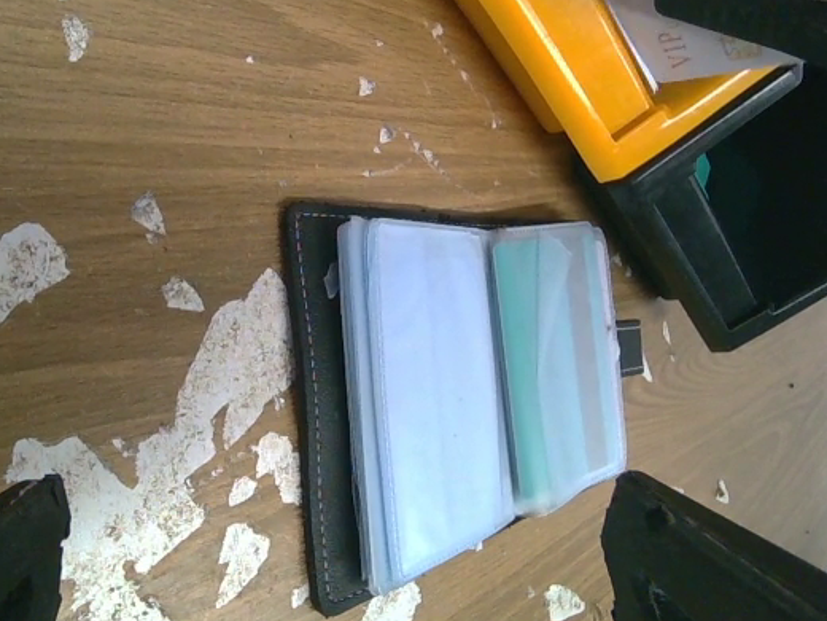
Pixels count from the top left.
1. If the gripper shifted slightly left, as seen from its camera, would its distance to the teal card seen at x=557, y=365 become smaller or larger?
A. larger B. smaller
A.
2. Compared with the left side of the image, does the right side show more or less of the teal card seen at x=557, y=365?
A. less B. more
B.
